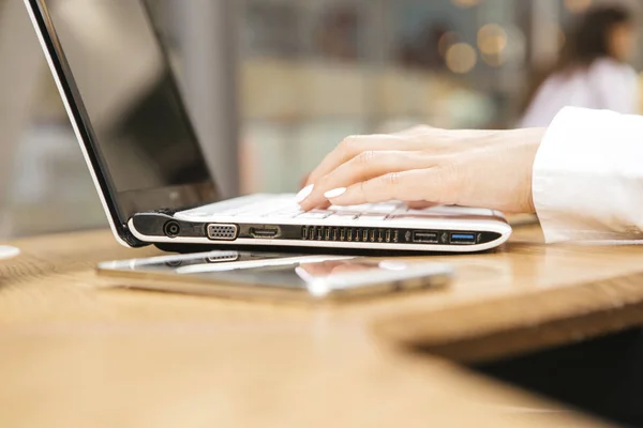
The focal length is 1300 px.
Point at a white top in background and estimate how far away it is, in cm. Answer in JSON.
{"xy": [585, 92], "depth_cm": 464.7}
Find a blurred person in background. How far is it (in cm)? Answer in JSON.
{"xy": [589, 70], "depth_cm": 475.8}
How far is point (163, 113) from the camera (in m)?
1.92
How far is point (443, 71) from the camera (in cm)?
529.9
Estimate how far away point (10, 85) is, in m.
2.39
